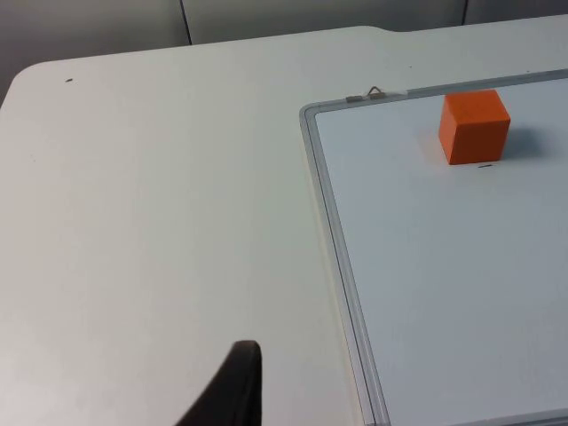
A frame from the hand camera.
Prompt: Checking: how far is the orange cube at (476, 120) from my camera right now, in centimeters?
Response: Close to 49.7 centimeters.

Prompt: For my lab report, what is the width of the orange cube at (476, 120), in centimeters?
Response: Around 6.6 centimeters across.

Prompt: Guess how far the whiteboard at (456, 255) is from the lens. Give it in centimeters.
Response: The whiteboard at (456, 255) sits about 46.6 centimeters away.

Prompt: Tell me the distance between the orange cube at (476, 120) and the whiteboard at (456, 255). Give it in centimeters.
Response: Straight line: 12.8 centimeters.

